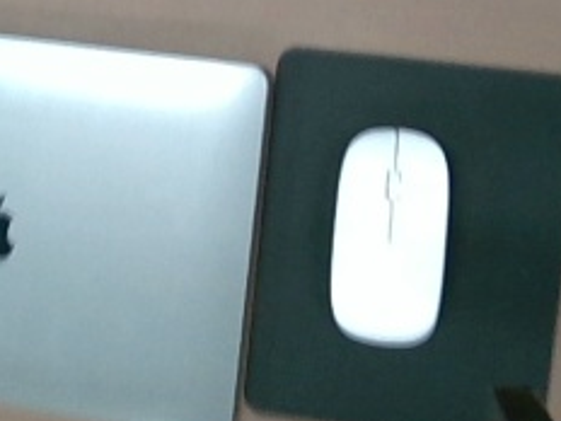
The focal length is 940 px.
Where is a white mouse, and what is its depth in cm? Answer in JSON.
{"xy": [392, 192], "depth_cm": 49.6}
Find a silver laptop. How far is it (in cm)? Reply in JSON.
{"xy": [10, 221], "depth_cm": 53.0}
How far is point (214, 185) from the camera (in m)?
0.51
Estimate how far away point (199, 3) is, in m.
0.52
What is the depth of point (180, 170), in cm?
51.3
